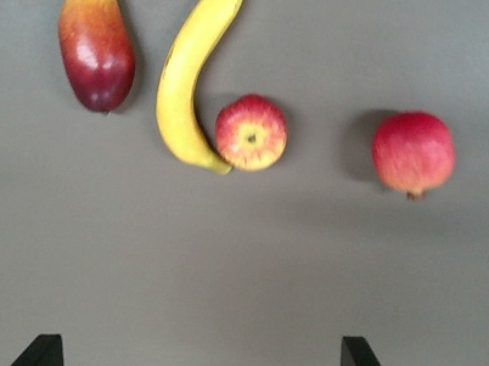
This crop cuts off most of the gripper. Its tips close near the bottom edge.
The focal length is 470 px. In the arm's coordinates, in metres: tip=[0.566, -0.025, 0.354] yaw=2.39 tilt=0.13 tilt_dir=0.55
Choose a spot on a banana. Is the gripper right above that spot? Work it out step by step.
Banana: at (190, 74)
Where the gripper would land: (233, 169)
Gap right in the picture ≈ -0.038 m
Gap up in the picture ≈ 0.100 m
Picture right, in the arm's axes = (cos(yaw), sin(yaw)) = (cos(2.39), sin(2.39)) = (-0.731, 0.683)
Picture up, in the arm's axes = (-sin(yaw), cos(yaw)) = (-0.683, -0.731)
Move = gap right · picture right + gap up · picture up = -0.038 · (-0.731, 0.683) + 0.100 · (-0.683, -0.731) = (-0.041, -0.099) m
Goal = tip + move = (0.566, -0.025) + (-0.041, -0.099) = (0.525, -0.124) m
Distance to move = √((-0.041)² + (-0.099)²) = 0.107 m
Lined up (within 0.02 m)? 0.107 ≥ 0.02, so no
